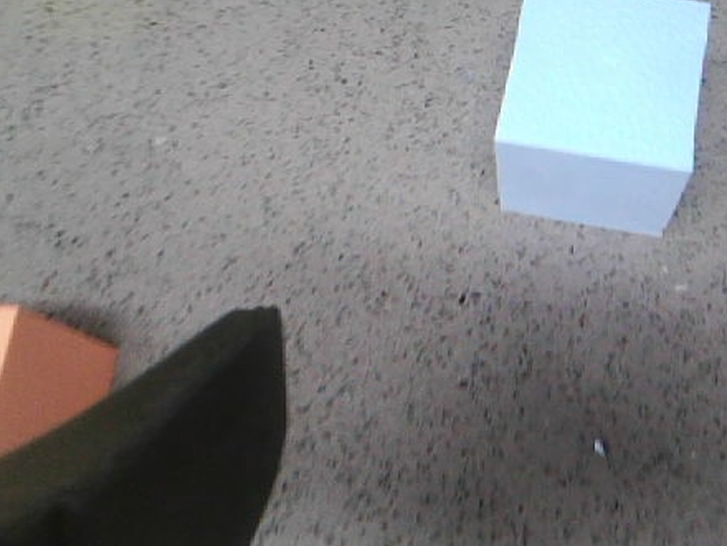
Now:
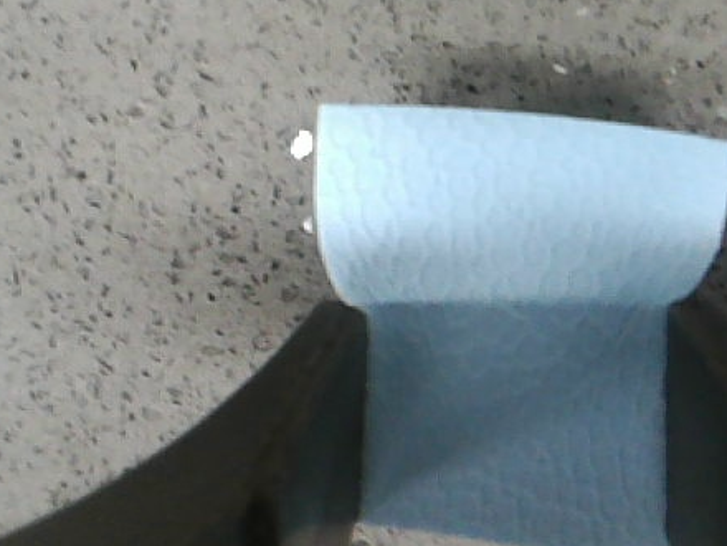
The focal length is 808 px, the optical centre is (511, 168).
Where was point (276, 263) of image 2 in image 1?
[444, 136]
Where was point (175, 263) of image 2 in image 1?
[387, 131]
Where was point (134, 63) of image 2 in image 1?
[380, 32]
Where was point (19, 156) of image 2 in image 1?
[307, 70]
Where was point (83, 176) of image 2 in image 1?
[342, 83]
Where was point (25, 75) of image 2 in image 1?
[319, 32]
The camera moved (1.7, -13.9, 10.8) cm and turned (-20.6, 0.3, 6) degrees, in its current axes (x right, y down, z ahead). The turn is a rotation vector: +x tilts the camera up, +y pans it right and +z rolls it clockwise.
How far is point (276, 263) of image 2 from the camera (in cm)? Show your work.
In image 1: (444, 136)
Lens distortion: small
Corrected for the turn = (444, 136) rotated by (20.6, -0.3, -6) degrees = (415, -164)
Parallax in y = -164 − 263 = -427 px
Pixels from centre = -164 − 168 = -332 px
Depth = (focal length × move down − pixels from centre × move ahead) ÷ parallax = (808 × (-13.9) − (-332) × 10.8) ÷ (-427) = (-11231.2 − (-3585.6)) ÷ (-427) = -7645.6 ÷ (-427) = 17.9 cm
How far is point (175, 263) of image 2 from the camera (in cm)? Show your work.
In image 1: (387, 131)
Lens distortion: small
Corrected for the turn = (387, 131) rotated by (20.6, -0.3, -6) degrees = (352, -163)
Parallax in y = -163 − 263 = -426 px
Pixels from centre = -163 − 168 = -331 px
Depth = (focal length × move down − pixels from centre × move ahead) ÷ parallax = (808 × (-13.9) − (-331) × 10.8) ÷ (-426) = (-11231.2 − (-3574.8)) ÷ (-426) = -7656.4 ÷ (-426) = 18.0 cm
